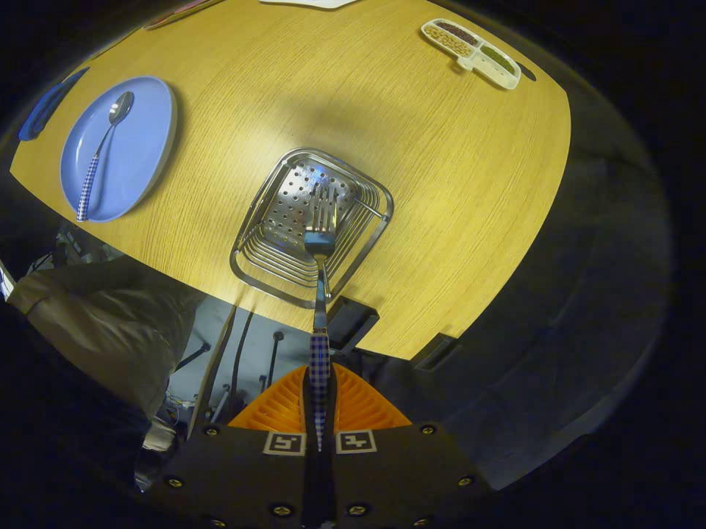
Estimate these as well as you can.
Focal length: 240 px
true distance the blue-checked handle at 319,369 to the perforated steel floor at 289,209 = 0.16 m.
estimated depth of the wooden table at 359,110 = 0.19 m.
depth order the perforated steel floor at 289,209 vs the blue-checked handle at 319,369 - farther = The perforated steel floor.
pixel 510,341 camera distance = 0.33 m.
